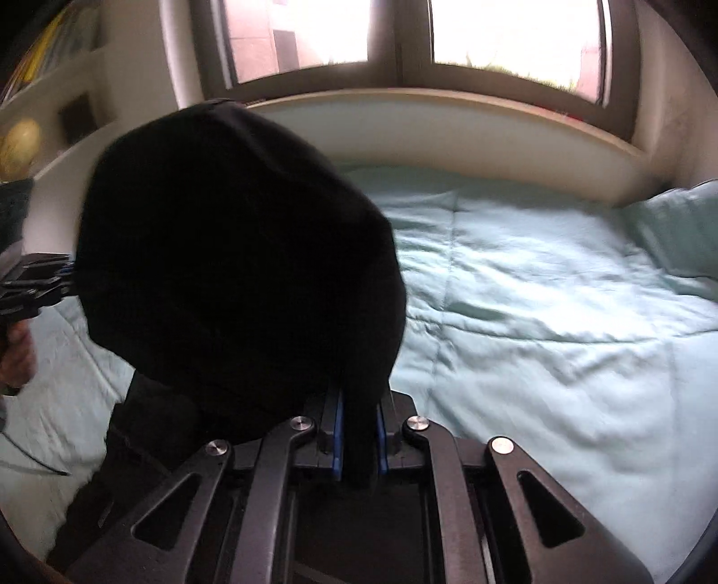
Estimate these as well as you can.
Which is closer to the camera if you compare pixel x=460, y=90 and pixel x=563, y=467?
Answer:
Pixel x=563, y=467.
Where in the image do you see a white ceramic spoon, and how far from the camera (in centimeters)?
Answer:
Not found.
Please report the distance between the lens and the bed near x=539, y=292. (Unit: centimeters)
Answer:
33.2 cm.
